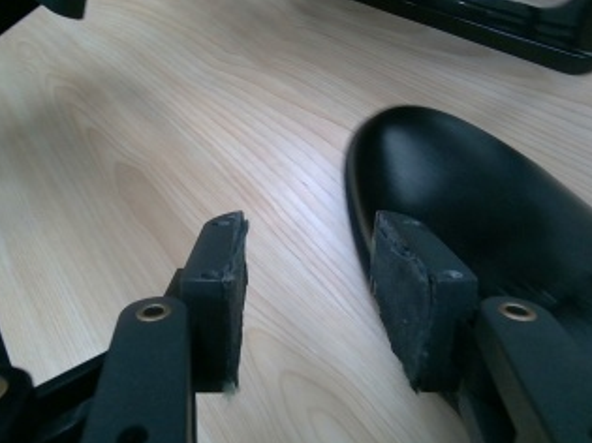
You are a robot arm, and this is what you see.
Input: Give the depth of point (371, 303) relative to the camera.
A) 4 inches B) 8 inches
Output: B) 8 inches
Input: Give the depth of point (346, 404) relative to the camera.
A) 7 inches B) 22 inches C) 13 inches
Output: A) 7 inches
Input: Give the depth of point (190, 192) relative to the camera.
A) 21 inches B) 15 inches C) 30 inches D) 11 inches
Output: D) 11 inches
